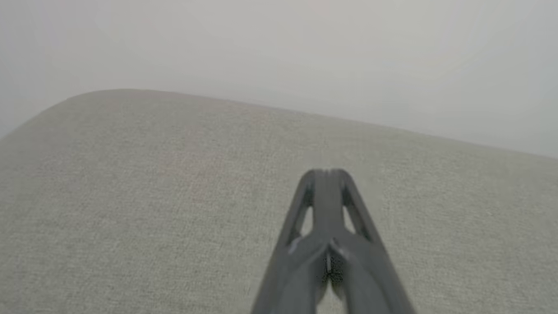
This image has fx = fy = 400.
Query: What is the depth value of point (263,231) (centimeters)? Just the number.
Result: 29.9
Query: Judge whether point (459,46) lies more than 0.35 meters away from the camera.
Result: yes
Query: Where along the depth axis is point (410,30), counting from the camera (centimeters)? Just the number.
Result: 57.3
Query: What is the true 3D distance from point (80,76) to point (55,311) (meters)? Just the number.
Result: 0.523
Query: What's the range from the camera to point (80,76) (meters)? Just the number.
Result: 0.676
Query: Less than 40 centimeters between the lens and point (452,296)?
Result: yes
